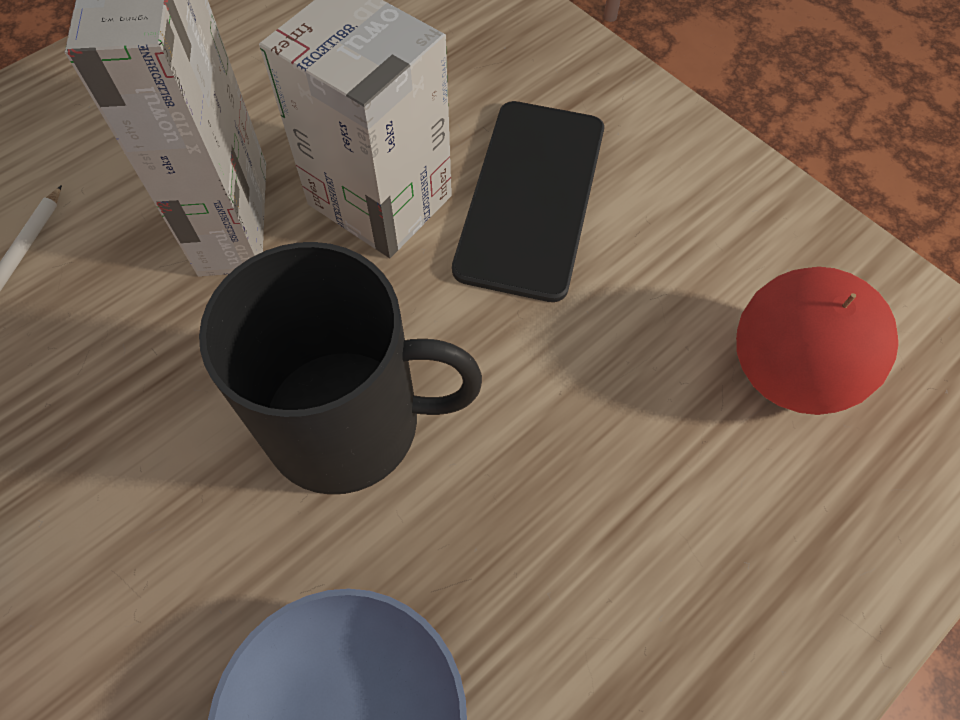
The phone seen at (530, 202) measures 7.4 centimeters across.
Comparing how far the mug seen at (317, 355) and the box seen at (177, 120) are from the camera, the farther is the mug.
